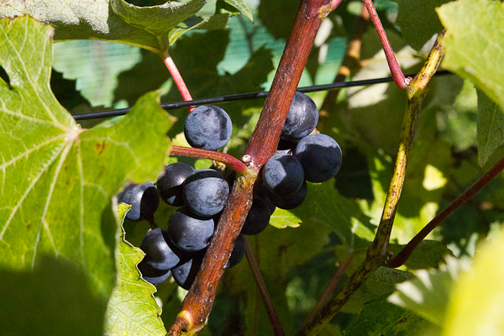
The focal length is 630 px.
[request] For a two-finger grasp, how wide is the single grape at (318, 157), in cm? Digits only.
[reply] 1.6
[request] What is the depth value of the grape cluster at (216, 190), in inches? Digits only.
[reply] 8.2
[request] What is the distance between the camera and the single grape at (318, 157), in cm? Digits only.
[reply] 21.3
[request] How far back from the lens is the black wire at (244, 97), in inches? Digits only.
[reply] 9.9
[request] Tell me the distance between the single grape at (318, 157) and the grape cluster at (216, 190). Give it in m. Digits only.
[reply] 0.036
